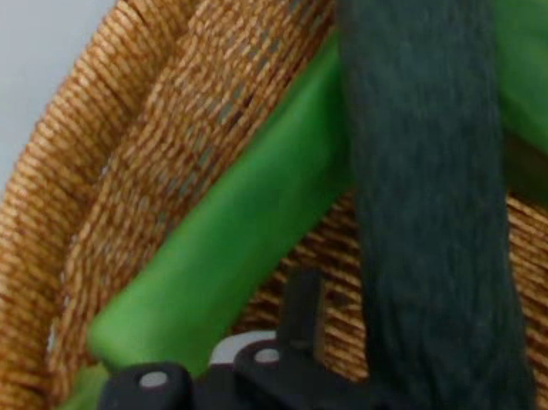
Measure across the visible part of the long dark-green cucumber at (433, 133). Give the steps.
True size: about 3.4 cm
Opposite edges: (352, 142), (500, 126)
Apparent size = sqrt((500 - 352)^2 + (142 - 126)^2) = 149 px
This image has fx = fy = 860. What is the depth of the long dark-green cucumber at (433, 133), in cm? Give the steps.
Depth = focal length * true size / apparent size = 860 * 3.4 / 149 = 19.6 cm
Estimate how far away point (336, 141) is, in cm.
23.8
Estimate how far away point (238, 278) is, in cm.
22.6
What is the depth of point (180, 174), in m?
0.254
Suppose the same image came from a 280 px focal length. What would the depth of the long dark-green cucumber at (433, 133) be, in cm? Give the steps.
Depth = focal length * true size / apparent size = 280 * 3.4 / 149 = 6.4 cm
